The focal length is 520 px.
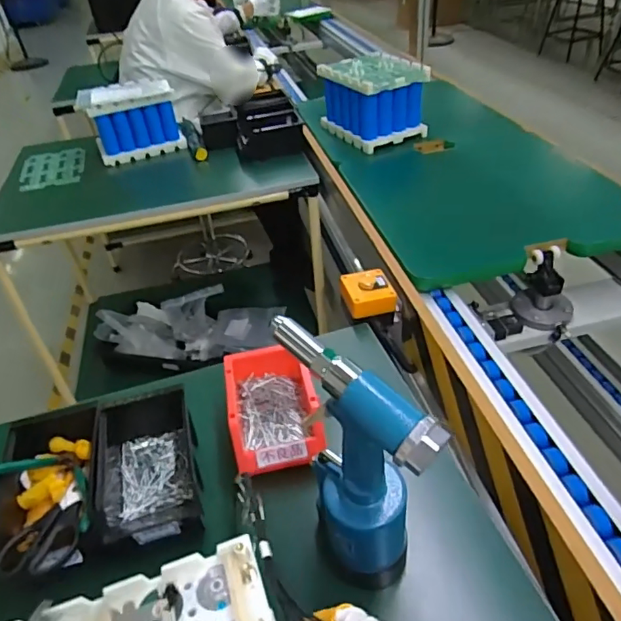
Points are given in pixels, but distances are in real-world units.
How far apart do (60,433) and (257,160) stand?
1018 mm

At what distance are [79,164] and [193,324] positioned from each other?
62.6 centimetres

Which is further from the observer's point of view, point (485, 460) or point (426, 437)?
point (485, 460)

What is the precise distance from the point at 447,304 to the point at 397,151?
0.65 m

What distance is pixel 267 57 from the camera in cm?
203.9

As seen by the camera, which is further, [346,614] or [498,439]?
[498,439]

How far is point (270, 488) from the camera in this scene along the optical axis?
2.092 ft

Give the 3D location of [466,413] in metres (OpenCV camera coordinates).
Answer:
(0.209, 0.138, 0.693)

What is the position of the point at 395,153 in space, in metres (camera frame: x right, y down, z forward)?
(0.227, -0.416, 1.369)

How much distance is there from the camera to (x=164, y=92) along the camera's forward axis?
1473mm

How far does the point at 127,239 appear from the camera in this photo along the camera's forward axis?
262.1 centimetres

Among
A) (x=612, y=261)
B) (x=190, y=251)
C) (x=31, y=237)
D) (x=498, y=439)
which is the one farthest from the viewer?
(x=190, y=251)

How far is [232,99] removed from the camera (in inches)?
73.45

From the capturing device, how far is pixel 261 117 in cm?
154.1

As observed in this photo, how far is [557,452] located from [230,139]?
130.3cm

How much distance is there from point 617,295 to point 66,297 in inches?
83.25

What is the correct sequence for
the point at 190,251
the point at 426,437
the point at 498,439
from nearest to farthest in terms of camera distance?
the point at 426,437 < the point at 498,439 < the point at 190,251

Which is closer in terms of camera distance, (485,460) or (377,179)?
(485,460)

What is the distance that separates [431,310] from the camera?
850 mm

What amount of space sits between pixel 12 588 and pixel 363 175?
112.5cm

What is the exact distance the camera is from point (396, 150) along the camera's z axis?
1.37 metres

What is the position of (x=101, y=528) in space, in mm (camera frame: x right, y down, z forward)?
(-218, 227, 539)

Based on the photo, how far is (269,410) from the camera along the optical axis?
667 mm
